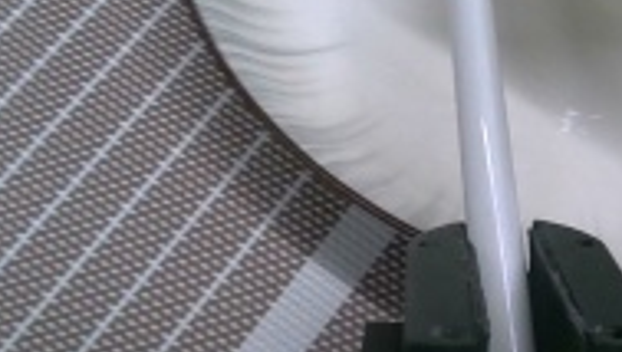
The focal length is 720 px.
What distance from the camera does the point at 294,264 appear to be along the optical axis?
150mm

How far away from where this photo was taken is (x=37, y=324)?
15.3 cm

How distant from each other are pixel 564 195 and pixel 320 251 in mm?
51

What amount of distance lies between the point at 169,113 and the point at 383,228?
0.054 metres

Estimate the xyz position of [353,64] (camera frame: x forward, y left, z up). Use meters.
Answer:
(0.153, -0.010, 0.023)

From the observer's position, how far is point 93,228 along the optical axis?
0.158 m

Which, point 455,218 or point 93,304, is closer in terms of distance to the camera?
point 455,218

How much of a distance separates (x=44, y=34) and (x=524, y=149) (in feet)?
0.361

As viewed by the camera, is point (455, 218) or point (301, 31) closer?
point (455, 218)

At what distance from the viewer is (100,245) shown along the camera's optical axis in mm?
157

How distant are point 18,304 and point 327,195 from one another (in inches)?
2.60

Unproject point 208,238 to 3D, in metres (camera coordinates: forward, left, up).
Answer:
(0.154, 0.020, -0.013)

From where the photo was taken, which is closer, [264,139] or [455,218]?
[455,218]

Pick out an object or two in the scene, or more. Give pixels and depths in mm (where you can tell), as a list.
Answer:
- white chopstick (482, 129)
- white saucer (350, 60): 153 mm

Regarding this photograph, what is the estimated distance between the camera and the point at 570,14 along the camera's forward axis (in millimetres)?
153

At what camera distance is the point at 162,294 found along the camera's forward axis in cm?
15.1

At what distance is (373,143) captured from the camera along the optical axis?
0.142 m

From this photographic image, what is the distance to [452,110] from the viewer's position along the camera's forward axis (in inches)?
5.85
